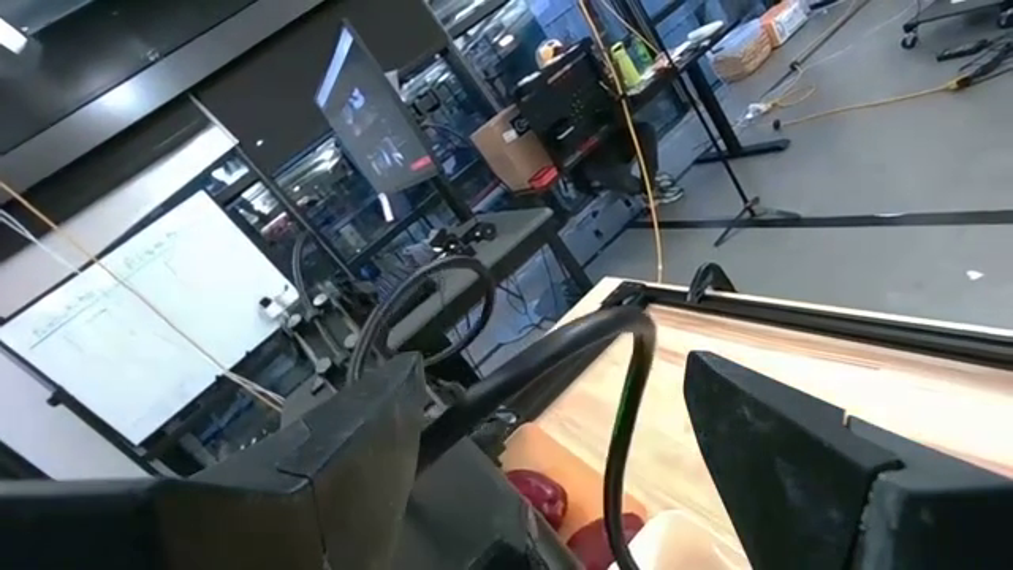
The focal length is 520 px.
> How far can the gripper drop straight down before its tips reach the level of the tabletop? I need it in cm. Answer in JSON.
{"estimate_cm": 36.4}
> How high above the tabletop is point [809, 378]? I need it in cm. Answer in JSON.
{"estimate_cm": 0.0}
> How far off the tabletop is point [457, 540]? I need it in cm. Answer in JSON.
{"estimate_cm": 32.2}
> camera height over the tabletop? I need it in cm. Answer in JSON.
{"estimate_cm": 42.1}
